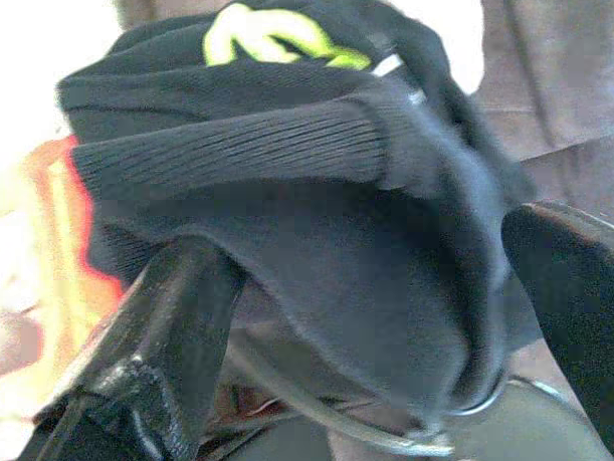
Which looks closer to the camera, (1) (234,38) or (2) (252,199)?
(2) (252,199)

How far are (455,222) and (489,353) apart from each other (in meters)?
0.036

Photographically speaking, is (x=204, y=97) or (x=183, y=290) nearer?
(x=183, y=290)

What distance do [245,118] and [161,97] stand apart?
1.44 inches

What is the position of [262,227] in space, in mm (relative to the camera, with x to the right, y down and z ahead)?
(-9, -1, 88)

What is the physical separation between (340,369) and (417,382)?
0.020 m

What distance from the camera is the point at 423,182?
89 mm

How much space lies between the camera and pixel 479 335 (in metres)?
0.104

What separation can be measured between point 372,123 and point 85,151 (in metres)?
0.055

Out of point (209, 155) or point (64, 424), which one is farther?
point (209, 155)

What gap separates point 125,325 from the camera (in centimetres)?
6.1

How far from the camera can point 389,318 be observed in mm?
102

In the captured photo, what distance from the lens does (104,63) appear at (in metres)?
0.121

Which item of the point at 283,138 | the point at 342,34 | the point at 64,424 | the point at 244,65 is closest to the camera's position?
the point at 64,424

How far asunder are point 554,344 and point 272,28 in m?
0.111

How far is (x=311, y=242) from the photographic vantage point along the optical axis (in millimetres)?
94

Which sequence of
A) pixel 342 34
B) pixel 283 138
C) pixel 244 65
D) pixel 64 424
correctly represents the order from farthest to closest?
pixel 342 34 → pixel 244 65 → pixel 283 138 → pixel 64 424

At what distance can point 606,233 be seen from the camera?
7.0 cm

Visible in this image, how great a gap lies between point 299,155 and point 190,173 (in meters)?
0.022

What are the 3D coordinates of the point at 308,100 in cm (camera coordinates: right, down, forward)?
(0.0, -3.1, 9.7)

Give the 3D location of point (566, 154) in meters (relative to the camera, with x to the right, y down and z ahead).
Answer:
(0.568, -0.167, 0.887)

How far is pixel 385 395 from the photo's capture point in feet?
0.327

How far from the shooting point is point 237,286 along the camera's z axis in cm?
8.7
